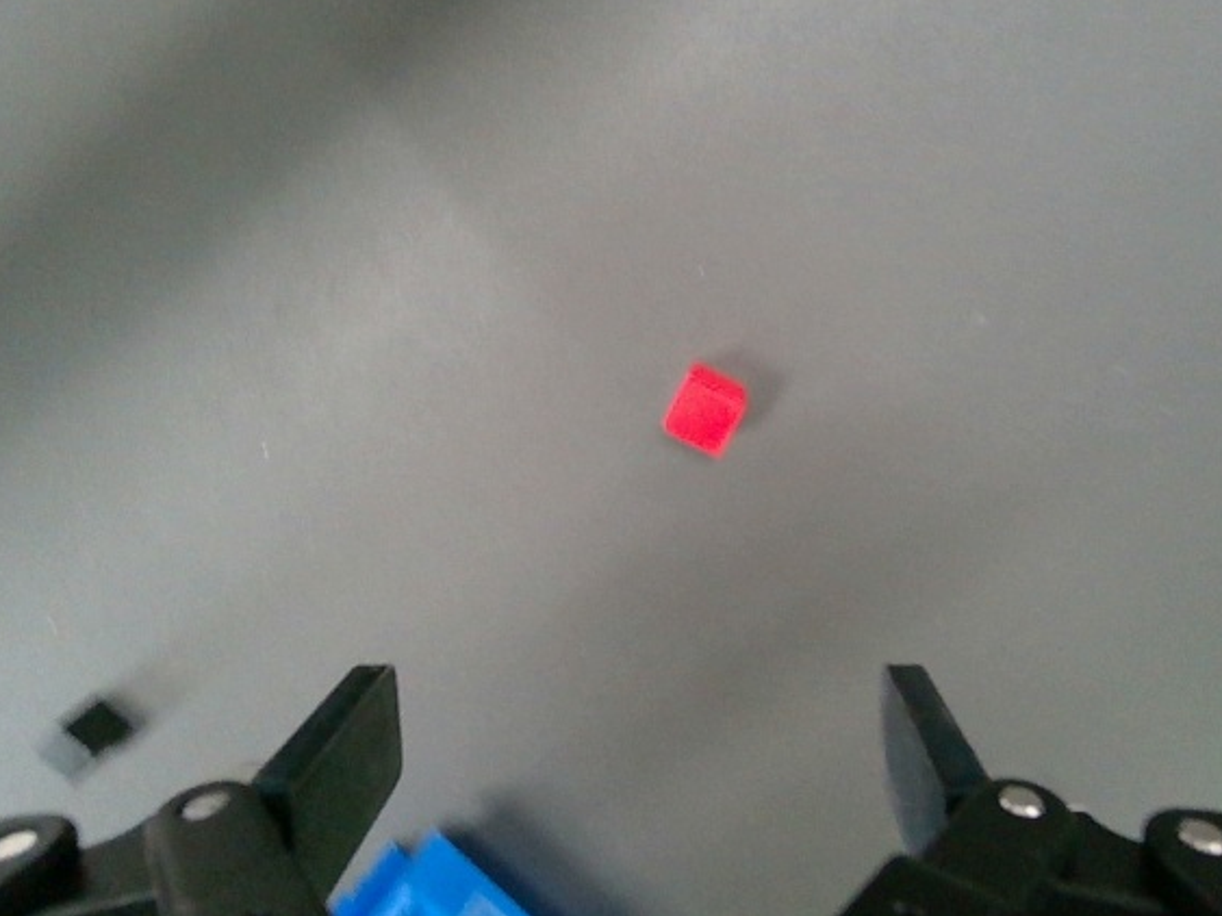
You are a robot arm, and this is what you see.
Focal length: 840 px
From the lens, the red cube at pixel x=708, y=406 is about 49.3 cm away.
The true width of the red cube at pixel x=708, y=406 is 3.9 cm.
